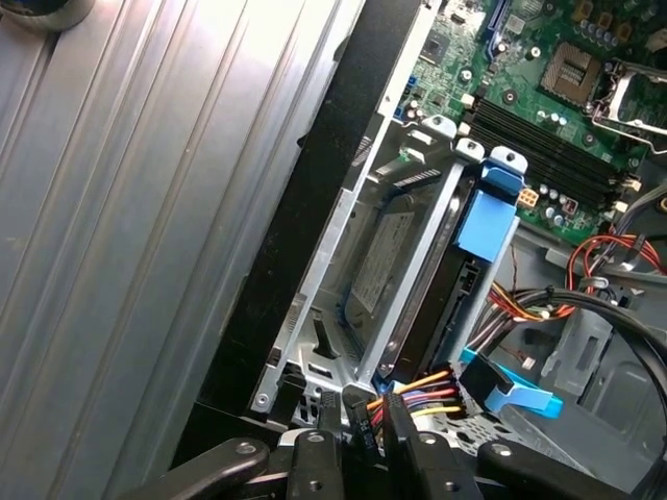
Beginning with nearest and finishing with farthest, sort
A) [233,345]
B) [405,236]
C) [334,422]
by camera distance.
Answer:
1. [334,422]
2. [233,345]
3. [405,236]

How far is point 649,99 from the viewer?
340 mm

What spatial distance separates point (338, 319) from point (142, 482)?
218 mm

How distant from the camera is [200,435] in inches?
6.33

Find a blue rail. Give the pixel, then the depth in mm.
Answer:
(487,219), 183 mm

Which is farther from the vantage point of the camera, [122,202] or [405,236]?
[122,202]

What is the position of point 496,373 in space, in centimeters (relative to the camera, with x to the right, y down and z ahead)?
(5.9, 4.3, 14.7)

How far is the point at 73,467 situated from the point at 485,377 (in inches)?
13.84

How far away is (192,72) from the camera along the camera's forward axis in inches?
12.57

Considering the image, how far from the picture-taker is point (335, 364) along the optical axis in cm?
21.3

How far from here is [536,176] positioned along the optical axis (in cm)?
32.9

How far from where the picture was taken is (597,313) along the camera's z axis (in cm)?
28.2

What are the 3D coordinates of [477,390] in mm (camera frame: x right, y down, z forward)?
(54, 51, 154)

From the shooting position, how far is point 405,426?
0.121 m

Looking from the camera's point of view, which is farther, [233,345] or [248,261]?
[248,261]

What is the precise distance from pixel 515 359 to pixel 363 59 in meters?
0.304

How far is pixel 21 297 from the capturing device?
320 millimetres

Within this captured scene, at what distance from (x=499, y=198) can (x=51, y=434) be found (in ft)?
1.244
